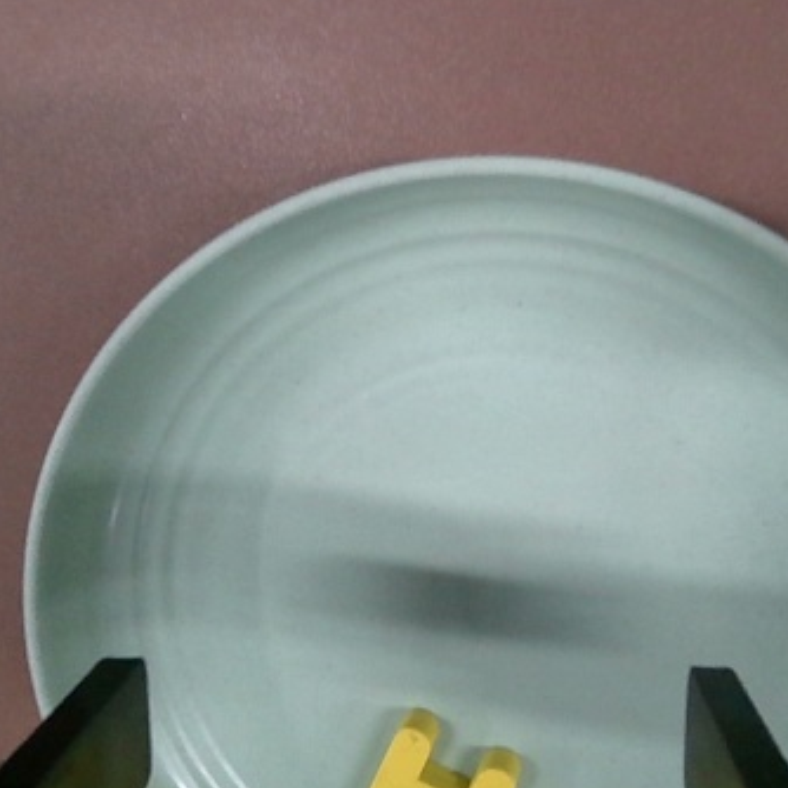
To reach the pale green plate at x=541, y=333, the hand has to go right.
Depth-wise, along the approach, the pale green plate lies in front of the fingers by 3.2 cm.
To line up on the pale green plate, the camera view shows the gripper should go up.
